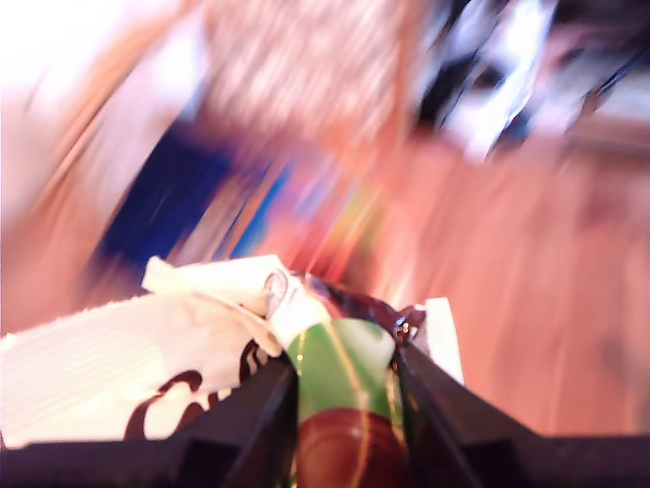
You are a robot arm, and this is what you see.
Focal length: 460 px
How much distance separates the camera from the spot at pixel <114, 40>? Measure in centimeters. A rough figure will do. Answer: 60 centimeters
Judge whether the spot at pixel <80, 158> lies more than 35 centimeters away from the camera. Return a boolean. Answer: true
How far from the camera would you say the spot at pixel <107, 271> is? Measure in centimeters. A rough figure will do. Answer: 46 centimeters
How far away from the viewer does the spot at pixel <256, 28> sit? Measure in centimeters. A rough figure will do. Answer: 63 centimeters
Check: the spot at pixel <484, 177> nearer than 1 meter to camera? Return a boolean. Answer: true
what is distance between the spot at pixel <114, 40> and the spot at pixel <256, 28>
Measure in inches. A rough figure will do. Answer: 7 inches
